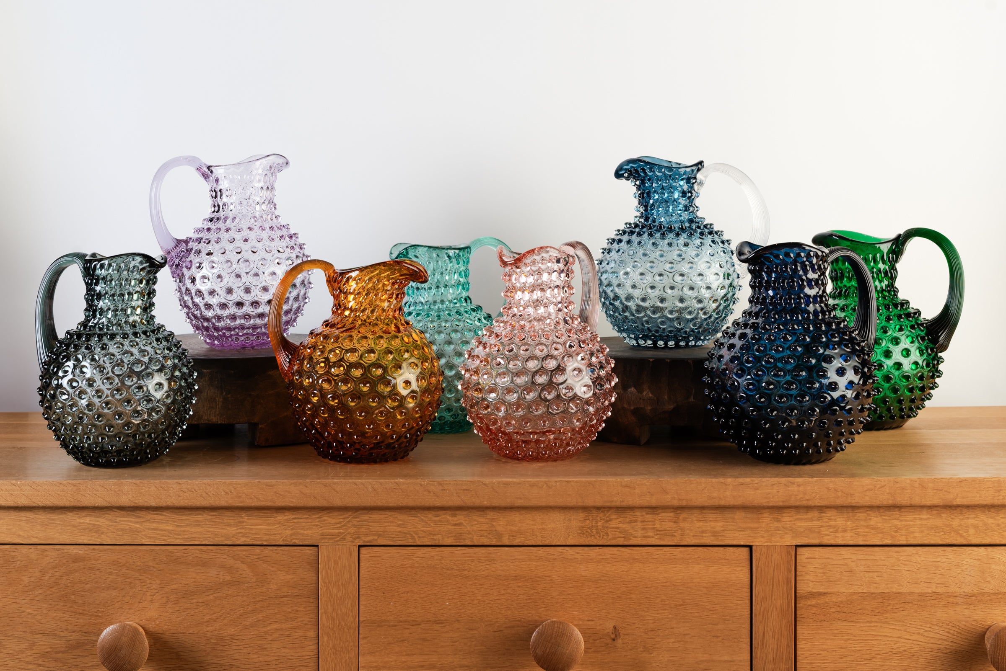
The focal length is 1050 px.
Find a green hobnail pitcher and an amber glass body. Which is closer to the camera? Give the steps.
Green hobnail pitcher: pixel (898, 321), depth ≈ 127.5 cm
Amber glass body: pixel (361, 365), depth ≈ 111.2 cm
Comparison: 111.2 < 127.5
Closer to the camera: amber glass body
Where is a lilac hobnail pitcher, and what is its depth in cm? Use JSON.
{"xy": [232, 252], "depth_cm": 125.2}
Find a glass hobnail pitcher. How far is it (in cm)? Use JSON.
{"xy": [794, 359], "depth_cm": 110.1}
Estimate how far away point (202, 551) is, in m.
1.09
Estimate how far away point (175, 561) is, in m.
1.09
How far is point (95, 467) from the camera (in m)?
1.14
